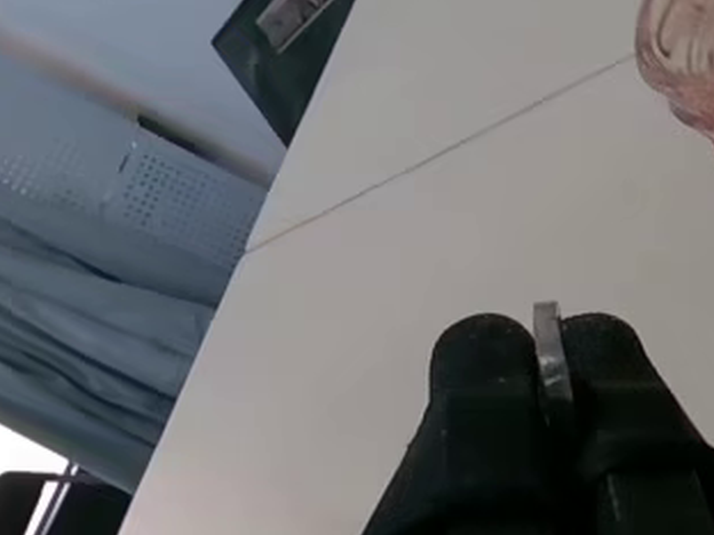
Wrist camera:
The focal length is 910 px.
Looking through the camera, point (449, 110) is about 452 mm away.
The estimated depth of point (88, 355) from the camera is 1343 mm.
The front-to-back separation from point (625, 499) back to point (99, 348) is 1274 mm.
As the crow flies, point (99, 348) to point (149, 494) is 766 mm.
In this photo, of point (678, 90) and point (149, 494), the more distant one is point (149, 494).
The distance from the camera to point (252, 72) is 1169 mm.
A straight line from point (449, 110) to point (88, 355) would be 1012 mm long.
